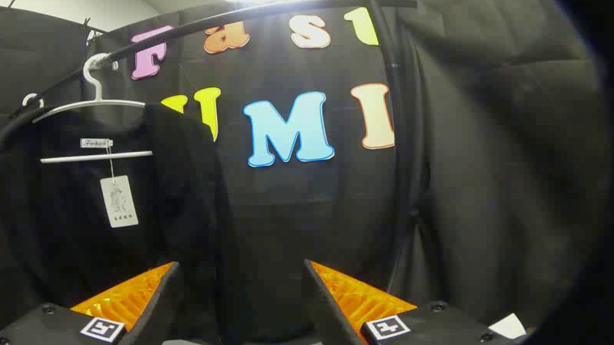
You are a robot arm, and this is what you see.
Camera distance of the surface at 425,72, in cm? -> 88.0
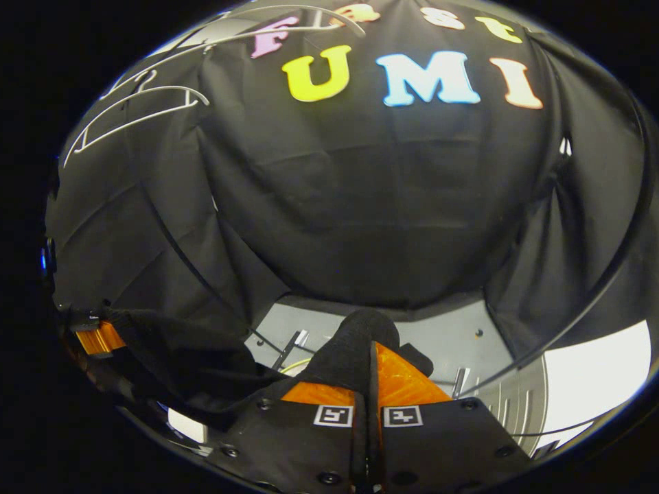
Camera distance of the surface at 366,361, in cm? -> 10.5
